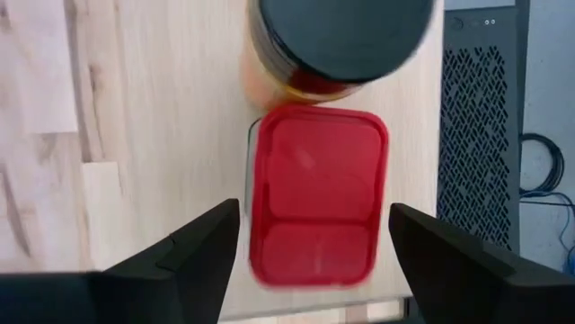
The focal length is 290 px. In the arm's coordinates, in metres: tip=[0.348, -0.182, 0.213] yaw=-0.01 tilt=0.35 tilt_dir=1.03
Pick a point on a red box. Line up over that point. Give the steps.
Red box: at (316, 194)
Where the gripper would land: (316, 214)
Gap right in the picture ≈ -0.002 m
Gap up in the picture ≈ 0.009 m
Picture right, in the arm's axes = (cos(yaw), sin(yaw)) = (cos(-0.01), sin(-0.01)) = (1.000, -0.010)
Picture up, in the arm's axes = (-sin(yaw), cos(yaw)) = (0.010, 1.000)
Move = gap right × picture right + gap up × picture up = -0.002 × (1.000, -0.010) + 0.009 × (0.010, 1.000) = (-0.002, 0.009) m
Goal = tip + move = (0.348, -0.182) + (-0.002, 0.009) = (0.346, -0.173) m
Length of the move = √((-0.002)² + 0.009²) = 0.009 m
Lined up before the move (within 0.02 m)? 0.009 < 0.02, so yes
